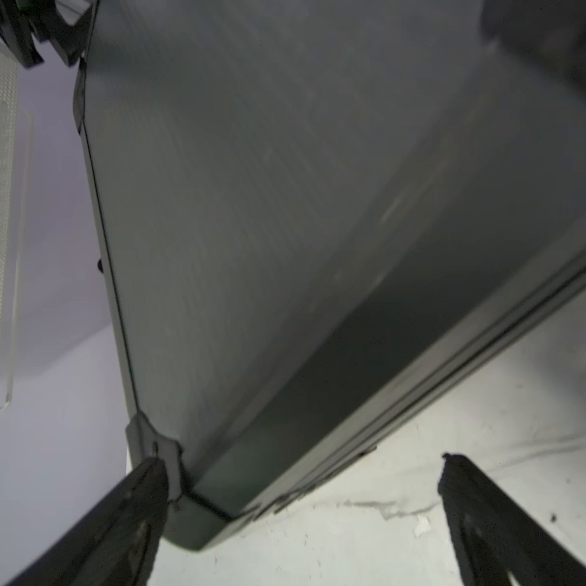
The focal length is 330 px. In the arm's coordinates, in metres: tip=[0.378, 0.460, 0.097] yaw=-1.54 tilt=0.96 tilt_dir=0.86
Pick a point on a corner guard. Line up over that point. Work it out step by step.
Corner guard: at (155, 442)
Going straight down, the gripper lands at: (303, 476)
Gap right in the image ≈ -0.051 m
Gap up in the image ≈ 0.002 m
Image right, in the arm's axes = (cos(yaw), sin(yaw)) = (cos(-1.54), sin(-1.54)) = (0.031, -1.000)
Image up, in the arm's axes = (-sin(yaw), cos(yaw)) = (1.000, 0.031)
Move = gap right × image right + gap up × image up = -0.051 × (0.031, -1.000) + 0.002 × (1.000, 0.031) = (0.000, 0.051) m
Target = tip + move = (0.378, 0.460) + (0.000, 0.051) = (0.378, 0.511) m
Length of the move = √(0.000² + 0.051²) = 0.051 m
Lined up already (within 0.02 m)? 0.051 ≥ 0.02, so no
